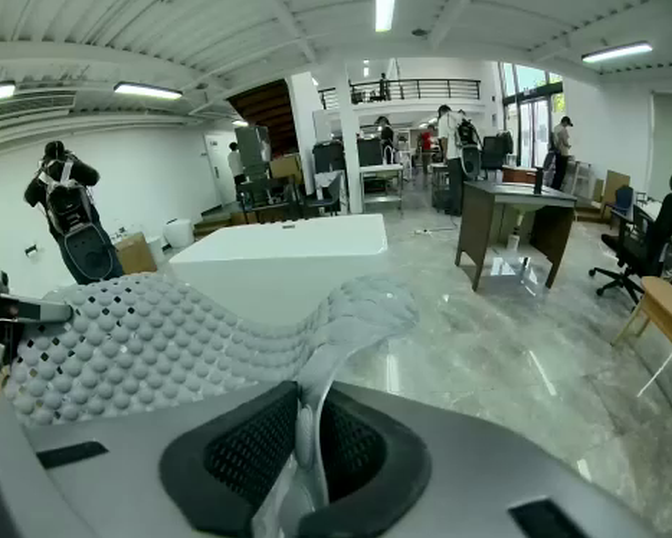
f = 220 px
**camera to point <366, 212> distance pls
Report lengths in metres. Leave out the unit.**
3.920

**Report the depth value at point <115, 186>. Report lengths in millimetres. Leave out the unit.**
2303

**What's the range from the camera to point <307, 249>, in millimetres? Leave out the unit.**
1156

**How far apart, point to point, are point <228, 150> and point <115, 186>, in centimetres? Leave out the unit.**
367.4

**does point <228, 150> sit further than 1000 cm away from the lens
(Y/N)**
N.

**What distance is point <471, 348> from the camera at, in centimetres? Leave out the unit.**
113.0

